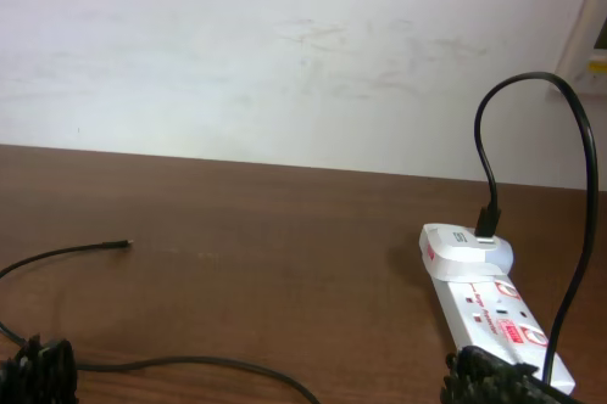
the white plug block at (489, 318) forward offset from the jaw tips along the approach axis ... 181 millimetres
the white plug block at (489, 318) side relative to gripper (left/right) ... Right
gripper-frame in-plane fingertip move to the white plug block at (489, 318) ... Right: 175 millimetres / down: 131 millimetres
